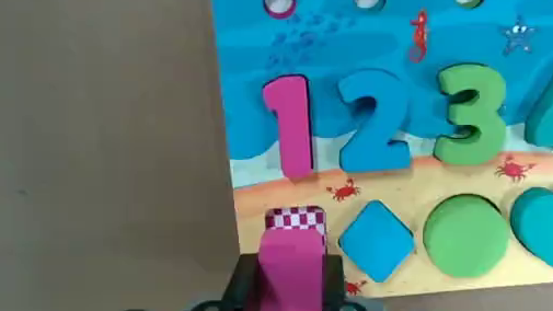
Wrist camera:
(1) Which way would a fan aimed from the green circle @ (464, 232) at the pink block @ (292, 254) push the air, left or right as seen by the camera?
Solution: Left.
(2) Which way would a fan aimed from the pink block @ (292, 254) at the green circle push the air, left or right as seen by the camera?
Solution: Right.
